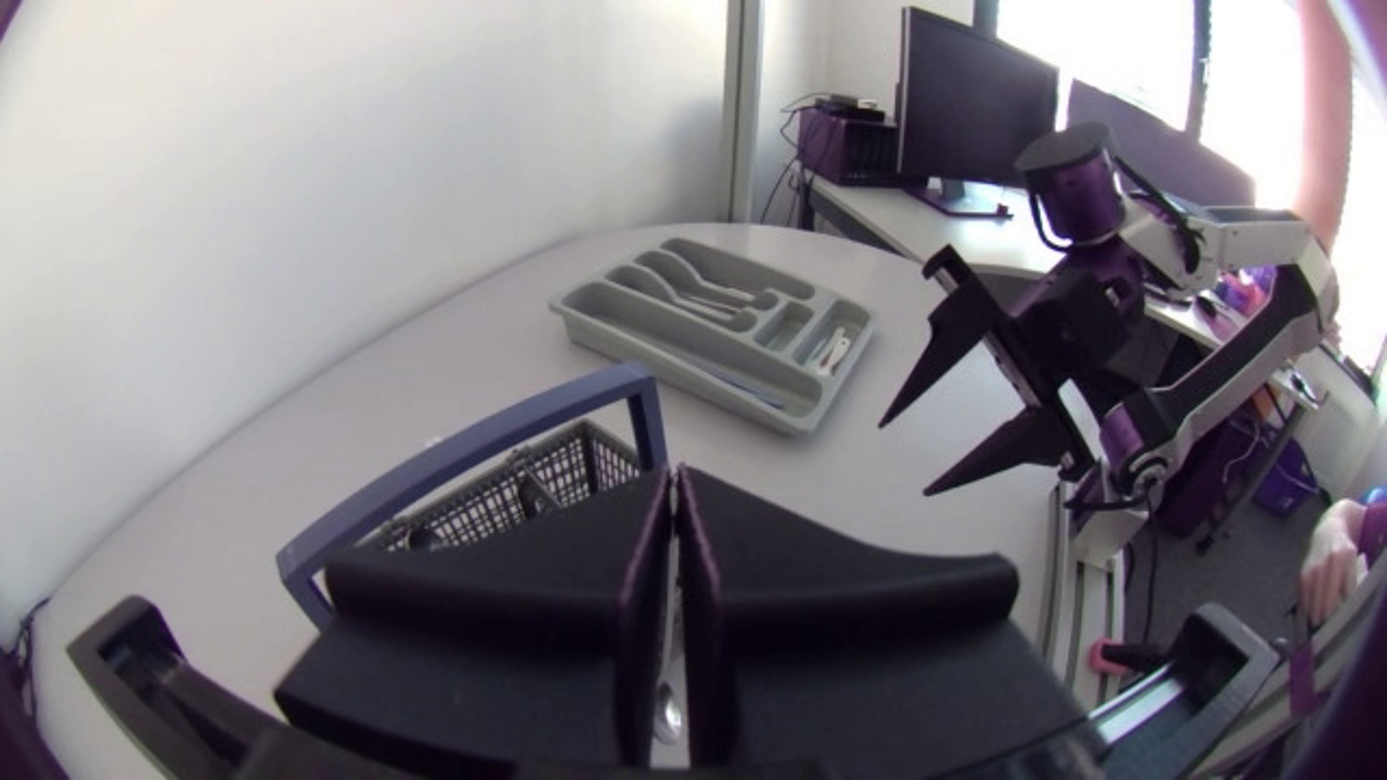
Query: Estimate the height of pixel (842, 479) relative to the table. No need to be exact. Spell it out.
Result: zero centimetres
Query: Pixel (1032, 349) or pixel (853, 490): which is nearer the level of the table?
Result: pixel (853, 490)
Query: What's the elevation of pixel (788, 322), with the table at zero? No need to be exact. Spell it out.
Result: two centimetres
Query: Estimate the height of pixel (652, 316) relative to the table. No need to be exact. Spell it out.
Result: three centimetres
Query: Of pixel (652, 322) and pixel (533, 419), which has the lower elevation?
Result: pixel (652, 322)
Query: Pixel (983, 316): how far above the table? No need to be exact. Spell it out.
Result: twenty-four centimetres
